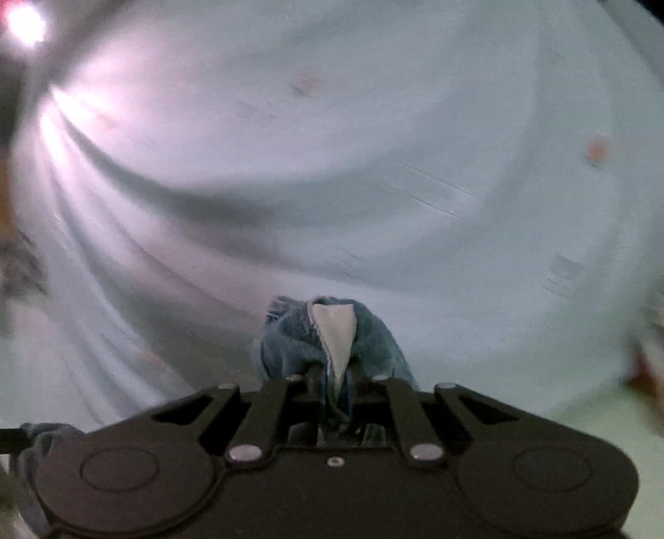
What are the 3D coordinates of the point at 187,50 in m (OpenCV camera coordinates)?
(-0.271, -0.431, 0.385)

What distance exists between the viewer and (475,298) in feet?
1.20

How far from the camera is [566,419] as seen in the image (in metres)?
0.40

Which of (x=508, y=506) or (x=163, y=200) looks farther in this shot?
(x=163, y=200)

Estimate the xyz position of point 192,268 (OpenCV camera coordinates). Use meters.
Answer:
(-0.214, -0.030, 0.423)

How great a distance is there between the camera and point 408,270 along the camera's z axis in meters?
0.37

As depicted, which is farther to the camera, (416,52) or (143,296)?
(143,296)

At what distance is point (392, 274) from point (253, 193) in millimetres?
207

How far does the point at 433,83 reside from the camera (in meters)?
0.32

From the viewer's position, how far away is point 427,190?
1.128 feet

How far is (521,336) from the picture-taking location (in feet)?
1.24

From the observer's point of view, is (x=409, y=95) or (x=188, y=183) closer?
(x=409, y=95)

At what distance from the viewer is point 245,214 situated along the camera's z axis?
39.2cm

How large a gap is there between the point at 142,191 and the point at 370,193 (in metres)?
0.37

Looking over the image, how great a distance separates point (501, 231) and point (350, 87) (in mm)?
267

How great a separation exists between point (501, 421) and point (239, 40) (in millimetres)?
570

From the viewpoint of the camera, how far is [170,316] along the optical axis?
468 millimetres
